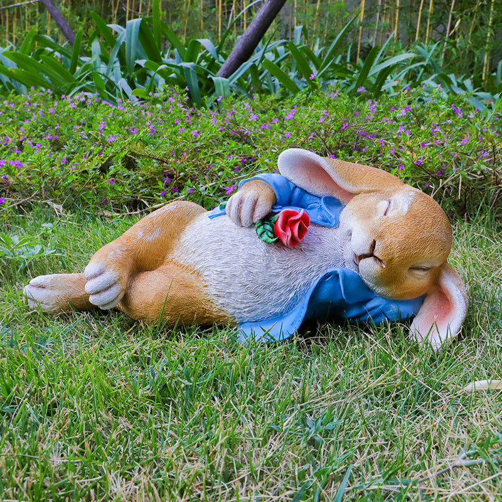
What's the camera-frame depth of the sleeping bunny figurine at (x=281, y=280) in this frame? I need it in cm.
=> 61.2 cm
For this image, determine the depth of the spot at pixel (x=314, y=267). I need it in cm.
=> 61.3 cm
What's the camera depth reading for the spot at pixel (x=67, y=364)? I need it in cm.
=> 57.5 cm
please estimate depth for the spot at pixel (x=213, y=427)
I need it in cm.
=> 53.0 cm
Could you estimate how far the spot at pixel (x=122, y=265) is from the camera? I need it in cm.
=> 62.3 cm
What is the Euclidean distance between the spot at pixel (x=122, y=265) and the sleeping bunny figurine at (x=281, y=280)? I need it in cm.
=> 12.0 cm
